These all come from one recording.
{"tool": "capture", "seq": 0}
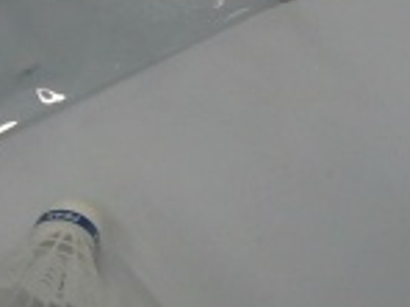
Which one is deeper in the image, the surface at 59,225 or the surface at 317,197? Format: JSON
{"value": "surface at 317,197"}
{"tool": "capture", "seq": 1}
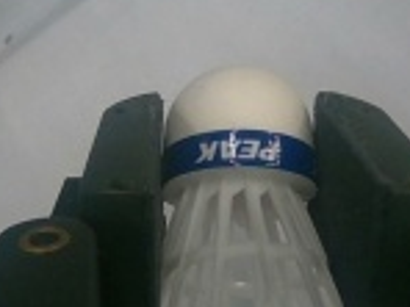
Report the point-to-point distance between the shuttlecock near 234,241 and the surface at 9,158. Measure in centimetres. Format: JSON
{"value_cm": 8.9}
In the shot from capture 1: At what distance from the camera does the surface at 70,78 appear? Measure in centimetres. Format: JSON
{"value_cm": 16.5}
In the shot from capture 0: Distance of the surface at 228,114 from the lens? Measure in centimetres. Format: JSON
{"value_cm": 29.5}
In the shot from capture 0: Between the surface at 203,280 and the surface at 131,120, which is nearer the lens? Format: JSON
{"value": "surface at 203,280"}
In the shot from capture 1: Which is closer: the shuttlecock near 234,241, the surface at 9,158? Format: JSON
{"value": "shuttlecock near 234,241"}
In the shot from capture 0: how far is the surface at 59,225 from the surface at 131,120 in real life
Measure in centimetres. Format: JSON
{"value_cm": 8.7}
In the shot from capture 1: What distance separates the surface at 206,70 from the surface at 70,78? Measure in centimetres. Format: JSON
{"value_cm": 3.7}
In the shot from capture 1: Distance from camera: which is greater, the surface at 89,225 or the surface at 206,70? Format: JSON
{"value": "surface at 206,70"}
